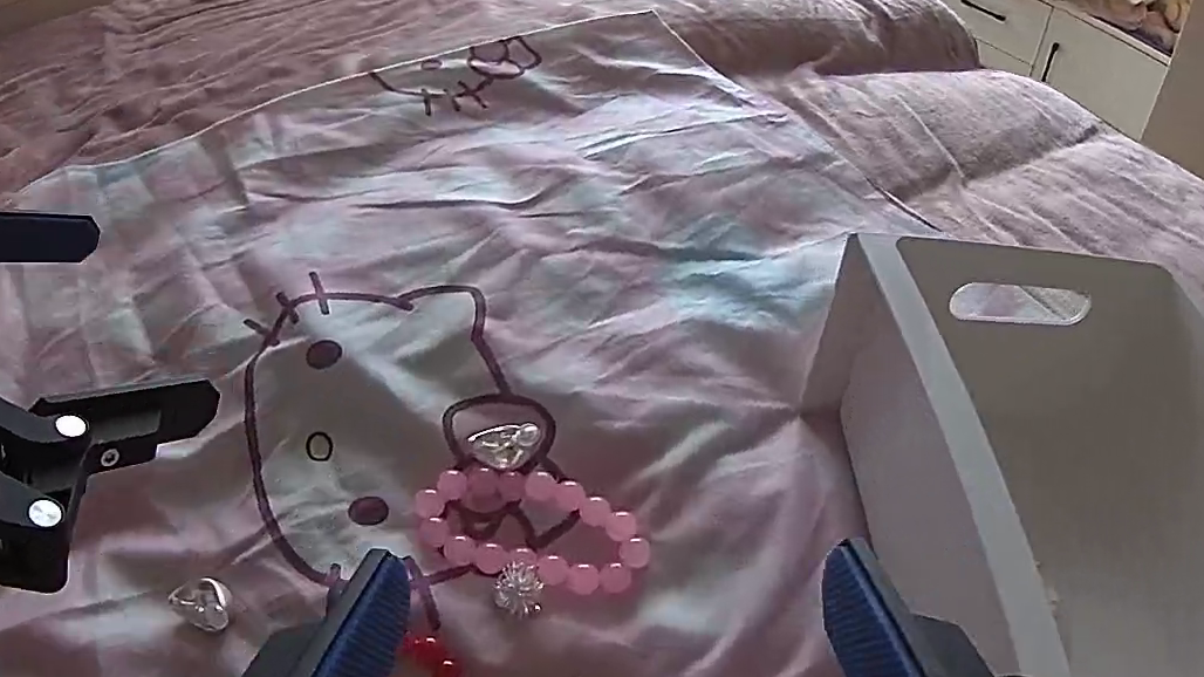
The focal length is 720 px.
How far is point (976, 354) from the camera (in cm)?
30.3
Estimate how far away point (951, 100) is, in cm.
61.7
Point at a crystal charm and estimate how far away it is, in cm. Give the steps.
Location: (500, 450)
Opposite edges: (465, 446), (538, 446)
Apparent size = 538 - 465 = 73 px
Real size ≈ 2.9 cm
Distance = focal length × real size / apparent size = 720 × 2.9 / 73 = 28.6 cm
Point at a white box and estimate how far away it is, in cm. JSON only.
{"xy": [1079, 481], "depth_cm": 30.0}
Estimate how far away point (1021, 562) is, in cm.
16.0
